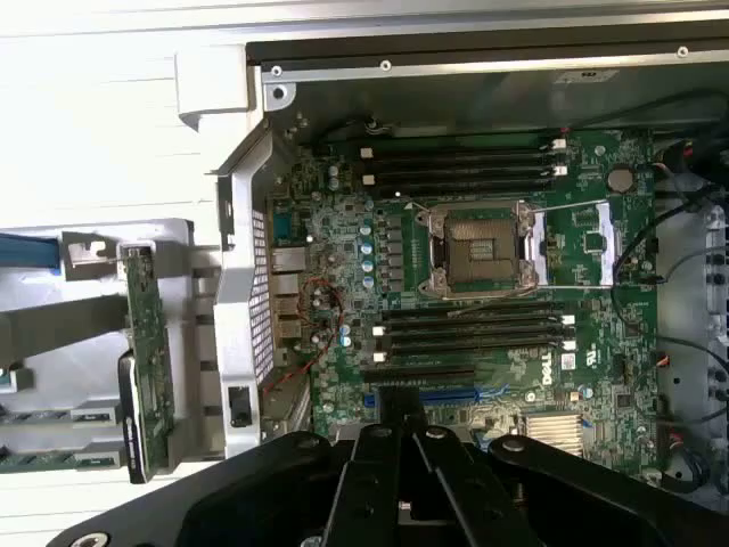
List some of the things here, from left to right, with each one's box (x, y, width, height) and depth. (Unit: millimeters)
green circuit board card: [120, 246, 54, 237], 312 mm
green computer motherboard: [268, 131, 389, 344], 359 mm
silver heatsink: [524, 413, 59, 43], 361 mm

